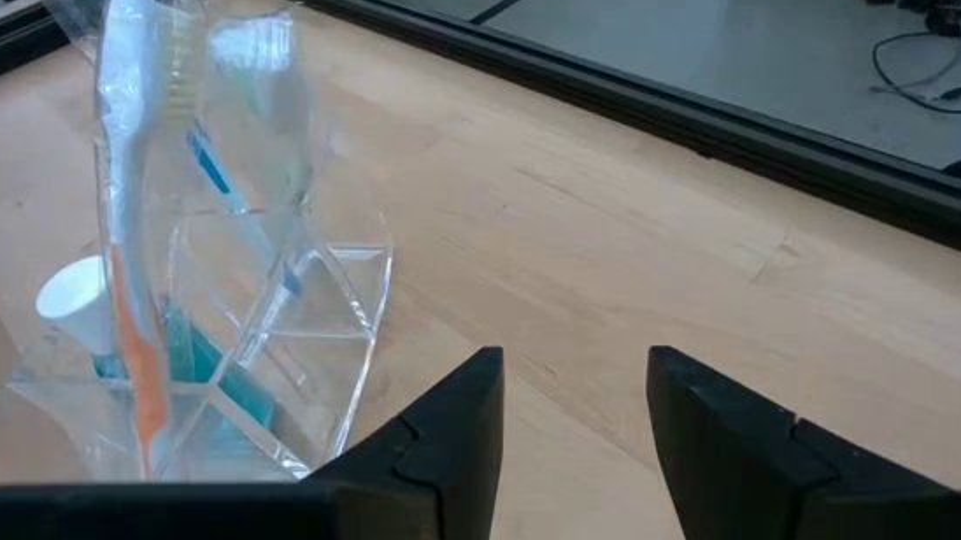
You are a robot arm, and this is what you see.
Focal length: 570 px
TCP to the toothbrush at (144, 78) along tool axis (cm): 2.9
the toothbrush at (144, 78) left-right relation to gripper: left
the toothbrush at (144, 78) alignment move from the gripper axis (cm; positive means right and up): [-8.9, 5.2]
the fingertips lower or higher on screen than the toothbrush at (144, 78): lower
